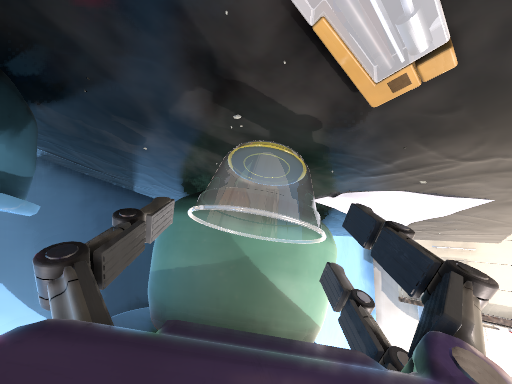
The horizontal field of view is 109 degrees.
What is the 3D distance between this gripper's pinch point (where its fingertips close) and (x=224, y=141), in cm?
7.5

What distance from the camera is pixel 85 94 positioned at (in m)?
0.130

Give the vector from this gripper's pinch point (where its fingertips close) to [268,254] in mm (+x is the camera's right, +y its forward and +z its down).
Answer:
(13, 55, 40)

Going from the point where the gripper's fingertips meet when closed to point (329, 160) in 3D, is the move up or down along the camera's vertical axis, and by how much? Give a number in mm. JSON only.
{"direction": "up", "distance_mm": 54}

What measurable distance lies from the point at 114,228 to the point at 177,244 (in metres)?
0.136

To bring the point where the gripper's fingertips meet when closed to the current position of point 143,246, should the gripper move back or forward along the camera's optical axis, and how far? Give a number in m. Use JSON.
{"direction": "back", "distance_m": 0.039}

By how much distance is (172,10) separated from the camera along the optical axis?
0.074 metres

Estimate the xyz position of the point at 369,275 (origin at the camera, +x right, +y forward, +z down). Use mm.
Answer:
(1107, 1785, 814)

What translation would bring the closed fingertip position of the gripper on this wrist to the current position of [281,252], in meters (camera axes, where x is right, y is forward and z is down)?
(0.028, 0.059, 0.039)

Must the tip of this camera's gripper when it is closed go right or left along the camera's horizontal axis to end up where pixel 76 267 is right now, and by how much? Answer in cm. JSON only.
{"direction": "left", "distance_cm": 6.5}

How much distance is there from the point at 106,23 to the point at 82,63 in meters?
0.040

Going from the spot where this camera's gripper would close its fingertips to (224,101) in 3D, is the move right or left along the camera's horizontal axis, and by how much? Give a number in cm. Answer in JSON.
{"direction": "left", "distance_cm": 2.0}

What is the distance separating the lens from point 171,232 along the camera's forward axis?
0.231 metres

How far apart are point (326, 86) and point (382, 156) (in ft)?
0.248

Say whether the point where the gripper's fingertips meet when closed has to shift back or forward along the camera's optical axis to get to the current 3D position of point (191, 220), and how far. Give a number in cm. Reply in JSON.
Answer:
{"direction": "forward", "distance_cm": 7.6}

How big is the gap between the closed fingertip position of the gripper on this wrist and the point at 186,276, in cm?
11.5

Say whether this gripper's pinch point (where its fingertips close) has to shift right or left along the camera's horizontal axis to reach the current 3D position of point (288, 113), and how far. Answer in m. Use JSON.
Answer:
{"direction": "right", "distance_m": 0.020}

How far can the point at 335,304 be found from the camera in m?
0.130

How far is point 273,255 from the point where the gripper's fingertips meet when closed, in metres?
0.072

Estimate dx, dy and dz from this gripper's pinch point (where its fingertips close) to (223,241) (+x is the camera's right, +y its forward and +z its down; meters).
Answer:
(-0.036, 0.057, 0.026)
